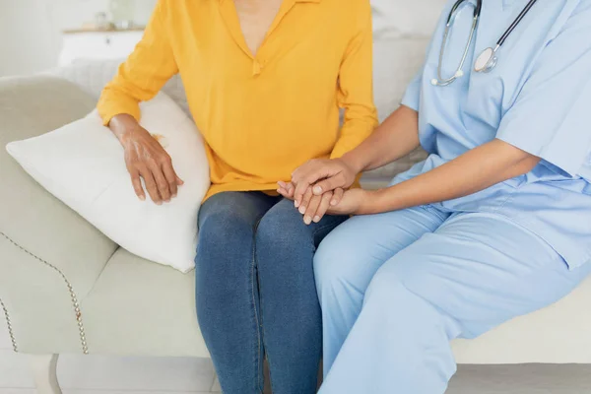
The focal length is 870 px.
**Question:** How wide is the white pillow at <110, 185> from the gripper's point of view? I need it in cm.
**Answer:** Just about 42.0 cm.

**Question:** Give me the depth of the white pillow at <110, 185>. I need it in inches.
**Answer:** It's 72.0 in away.

